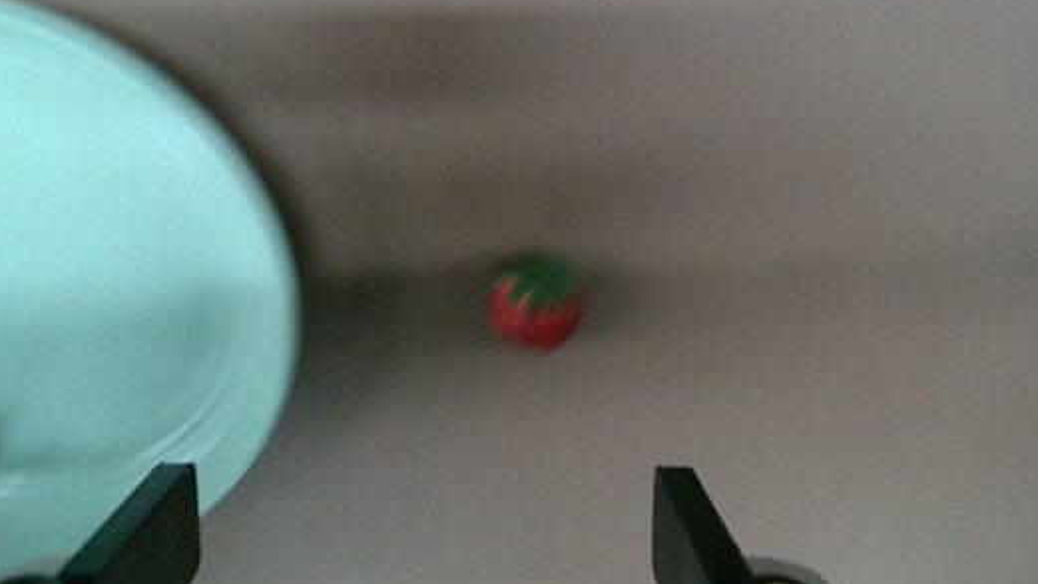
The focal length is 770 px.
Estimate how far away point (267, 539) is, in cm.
30.4
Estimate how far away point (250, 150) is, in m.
0.25
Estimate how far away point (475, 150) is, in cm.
25.9
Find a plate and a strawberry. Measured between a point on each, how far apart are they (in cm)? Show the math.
Plate: at (64, 262), depth ≈ 25.1 cm
Strawberry: at (538, 292), depth ≈ 26.2 cm
Gap across the image ≈ 15.6 cm
Depth gap = 26.2 - 25.1 = 1.1 cm
Total distance = √(gap across the image² + depth gap²) = √(15.6² + 1.1²) = 15.6 cm
